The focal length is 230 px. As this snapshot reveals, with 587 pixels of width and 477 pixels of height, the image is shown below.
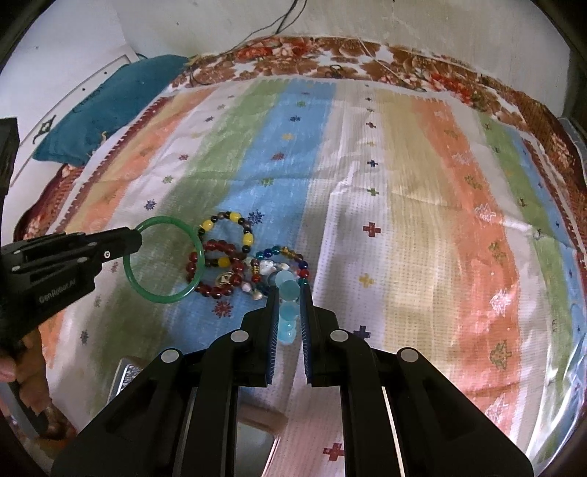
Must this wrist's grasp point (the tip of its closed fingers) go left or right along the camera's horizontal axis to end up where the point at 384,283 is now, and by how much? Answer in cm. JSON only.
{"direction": "right", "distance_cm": 9.2}

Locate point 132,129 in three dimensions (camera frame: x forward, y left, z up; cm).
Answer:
(49.1, 48.4, 33.2)

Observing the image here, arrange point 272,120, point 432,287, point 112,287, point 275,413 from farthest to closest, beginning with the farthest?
point 272,120 → point 112,287 → point 432,287 → point 275,413

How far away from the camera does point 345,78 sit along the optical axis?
488 millimetres

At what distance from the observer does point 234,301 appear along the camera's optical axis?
221 mm

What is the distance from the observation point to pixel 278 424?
0.151m

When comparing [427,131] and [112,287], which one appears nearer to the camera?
[112,287]

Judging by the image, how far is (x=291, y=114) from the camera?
0.392m

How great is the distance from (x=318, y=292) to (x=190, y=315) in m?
0.137

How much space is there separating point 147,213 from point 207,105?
0.341 metres

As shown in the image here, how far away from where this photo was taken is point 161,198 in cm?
31.3

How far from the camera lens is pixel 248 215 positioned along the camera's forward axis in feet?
0.912

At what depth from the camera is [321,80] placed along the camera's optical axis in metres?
0.483

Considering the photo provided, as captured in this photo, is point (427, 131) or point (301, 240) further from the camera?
point (427, 131)

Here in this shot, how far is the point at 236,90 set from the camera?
0.493 m

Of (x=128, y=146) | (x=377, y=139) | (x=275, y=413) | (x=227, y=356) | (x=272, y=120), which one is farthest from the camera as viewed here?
(x=128, y=146)

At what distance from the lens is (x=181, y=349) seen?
0.195 meters

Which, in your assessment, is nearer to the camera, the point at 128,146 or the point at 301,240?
the point at 301,240

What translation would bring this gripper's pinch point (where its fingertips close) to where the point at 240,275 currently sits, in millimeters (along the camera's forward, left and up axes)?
(101, 56, -1)

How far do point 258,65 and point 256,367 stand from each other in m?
0.805

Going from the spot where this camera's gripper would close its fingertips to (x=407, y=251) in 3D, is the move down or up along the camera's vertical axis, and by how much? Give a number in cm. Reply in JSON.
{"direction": "up", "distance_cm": 2.3}

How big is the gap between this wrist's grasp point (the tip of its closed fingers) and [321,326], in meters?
0.045

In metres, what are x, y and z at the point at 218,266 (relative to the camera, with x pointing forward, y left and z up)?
(0.244, 0.084, -0.030)

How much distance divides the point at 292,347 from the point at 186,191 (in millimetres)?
270

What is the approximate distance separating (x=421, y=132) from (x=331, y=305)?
36.4 cm

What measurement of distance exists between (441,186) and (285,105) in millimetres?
341

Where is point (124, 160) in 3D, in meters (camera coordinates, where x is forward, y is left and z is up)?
(0.398, 0.397, 0.188)
